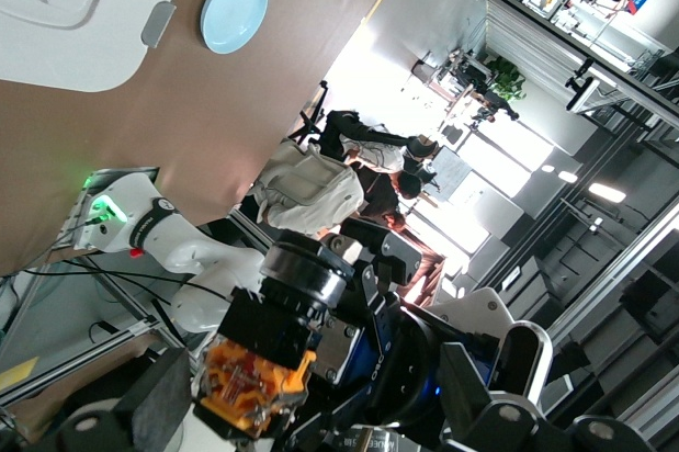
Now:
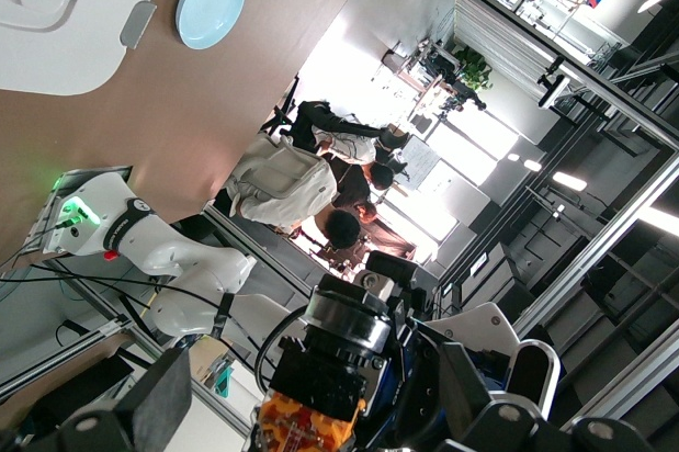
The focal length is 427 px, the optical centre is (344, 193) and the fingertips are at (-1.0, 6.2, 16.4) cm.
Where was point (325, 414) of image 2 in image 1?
[268, 359]
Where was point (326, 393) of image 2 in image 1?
[269, 338]
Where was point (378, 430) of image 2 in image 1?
[348, 399]
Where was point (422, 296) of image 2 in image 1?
[402, 269]
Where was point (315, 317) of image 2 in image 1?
[269, 268]
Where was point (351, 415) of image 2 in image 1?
[296, 364]
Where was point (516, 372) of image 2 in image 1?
[504, 353]
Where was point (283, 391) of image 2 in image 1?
[229, 336]
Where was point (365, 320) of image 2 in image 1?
[320, 273]
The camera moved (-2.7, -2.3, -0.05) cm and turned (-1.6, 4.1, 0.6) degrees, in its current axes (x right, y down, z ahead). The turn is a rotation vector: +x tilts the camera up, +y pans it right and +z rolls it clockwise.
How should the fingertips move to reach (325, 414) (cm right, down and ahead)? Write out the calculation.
Same point in image 1: (268, 359)
Lens distortion: small
With the camera's turn undone = (268, 359) rotated by (1.6, -4.1, -0.6) degrees = (239, 349)
Disparity in x = 239 − 325 = -86 px
Pixels from centre = 239 − 344 = -105 px
Depth = (focal length × move right − pixels from centre × move ahead) ÷ disparity = (427 × (-2.7) − (-105) × (-0.05)) ÷ (-86) = (-1152.9 − 5.25) ÷ (-86) = -1158.15 ÷ (-86) = 13.5 cm
Right of the camera = (x − centre x) × depth ÷ focal length = (325 − 344) × 13.5 ÷ 427 = -0.6 cm
Down from the camera = (y − centre y) × depth ÷ focal length = (414 − 193) × 13.5 ÷ 427 = 7.0 cm
From the fingertips = (right, down, depth) − fingertips = (-0.6, 7.0, 13.5) − (-1.0, 6.2, 16.4) = (0.4, 0.8, -2.9) cm
Between the fingers? maybe
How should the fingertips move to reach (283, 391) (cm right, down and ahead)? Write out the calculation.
Same point in image 1: (229, 336)
Lens distortion: small
With the camera's turn undone = (229, 336) rotated by (1.6, -4.1, -0.6) degrees = (198, 327)
Disparity in x = 198 − 283 = -85 px
Pixels from centre = 198 − 344 = -146 px
Depth = (focal length × move right − pixels from centre × move ahead) ÷ disparity = (427 × (-2.7) − (-146) × (-0.05)) ÷ (-85) = (-1152.9 − 7.3) ÷ (-85) = -1160.2 ÷ (-85) = 13.6 cm
Right of the camera = (x − centre x) × depth ÷ focal length = (283 − 344) × 13.6 ÷ 427 = -1.9 cm
Down from the camera = (y − centre y) × depth ÷ focal length = (391 − 193) × 13.6 ÷ 427 = 6.3 cm
From the fingertips = (right, down, depth) − fingertips = (-1.9, 6.3, 13.6) − (-1.0, 6.2, 16.4) = (-0.9, 0.1, -2.8) cm
Between the fingers? maybe
